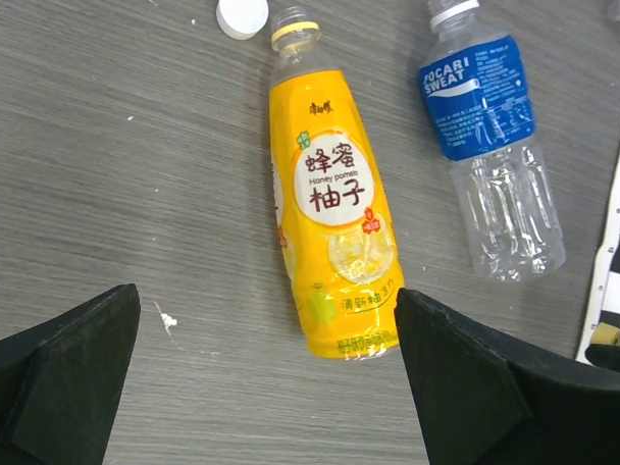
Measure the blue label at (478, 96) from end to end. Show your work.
Real size: about 6.7 cm
Edges: (463, 50), (496, 149)
Apparent size = sqrt((496 - 463)^2 + (149 - 50)^2) = 104 px
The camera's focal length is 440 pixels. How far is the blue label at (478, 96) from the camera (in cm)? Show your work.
Depth = focal length * real size / apparent size = 440 * 6.7 / 104 = 28.3 cm
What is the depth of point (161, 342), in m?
0.282
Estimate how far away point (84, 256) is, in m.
0.263
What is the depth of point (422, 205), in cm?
34.0
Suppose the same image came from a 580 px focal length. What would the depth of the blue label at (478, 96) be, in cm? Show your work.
Depth = focal length * real size / apparent size = 580 * 6.7 / 104 = 37.4 cm
